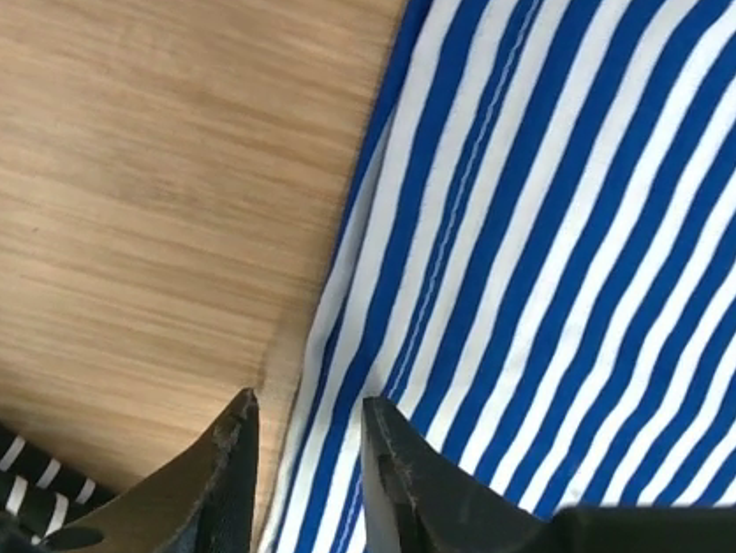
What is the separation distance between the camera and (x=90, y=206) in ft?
0.434

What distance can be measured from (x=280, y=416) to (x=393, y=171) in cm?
6.2

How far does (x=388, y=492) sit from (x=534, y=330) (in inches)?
2.76

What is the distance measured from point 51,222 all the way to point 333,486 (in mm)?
88

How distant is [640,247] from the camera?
0.143 m

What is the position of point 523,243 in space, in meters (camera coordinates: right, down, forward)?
(0.031, -0.006, 0.142)

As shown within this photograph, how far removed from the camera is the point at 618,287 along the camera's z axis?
14.7 cm

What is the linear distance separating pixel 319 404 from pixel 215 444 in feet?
0.162

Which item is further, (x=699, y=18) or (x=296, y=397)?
(x=296, y=397)

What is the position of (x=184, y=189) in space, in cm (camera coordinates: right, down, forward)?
(-3.5, -1.7, 13.2)

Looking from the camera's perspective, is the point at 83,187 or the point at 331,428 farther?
the point at 331,428

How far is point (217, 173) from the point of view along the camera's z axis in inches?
5.17

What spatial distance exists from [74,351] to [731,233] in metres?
0.139

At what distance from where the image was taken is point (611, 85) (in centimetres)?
13.0

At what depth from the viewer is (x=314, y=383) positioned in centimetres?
15.2

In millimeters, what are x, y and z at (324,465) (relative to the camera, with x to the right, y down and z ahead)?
(-10, 45, 162)

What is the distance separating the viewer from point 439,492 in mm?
89

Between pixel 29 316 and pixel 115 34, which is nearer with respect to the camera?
pixel 115 34

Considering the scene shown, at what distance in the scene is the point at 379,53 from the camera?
0.125 meters

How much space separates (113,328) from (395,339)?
0.197 ft

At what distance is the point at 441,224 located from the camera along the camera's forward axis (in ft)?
0.455
